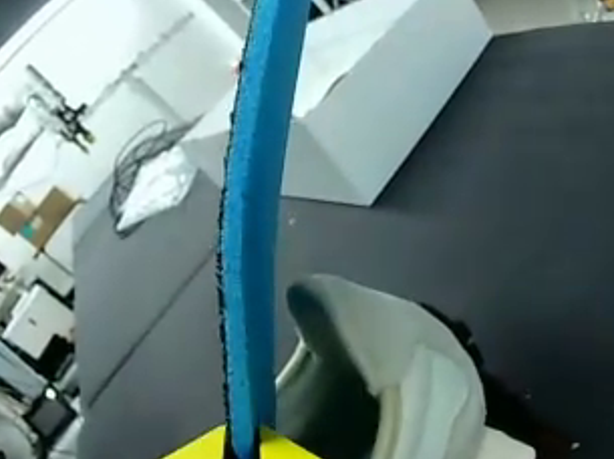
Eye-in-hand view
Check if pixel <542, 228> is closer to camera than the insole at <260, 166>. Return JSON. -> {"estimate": false}
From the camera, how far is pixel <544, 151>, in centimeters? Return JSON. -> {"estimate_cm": 27.2}
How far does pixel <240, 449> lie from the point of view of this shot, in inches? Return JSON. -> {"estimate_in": 3.7}
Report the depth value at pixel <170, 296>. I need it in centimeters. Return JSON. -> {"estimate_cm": 52.5}
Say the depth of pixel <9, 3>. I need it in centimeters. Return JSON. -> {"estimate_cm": 332.0}
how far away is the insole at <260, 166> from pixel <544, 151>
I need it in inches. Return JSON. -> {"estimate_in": 10.5}
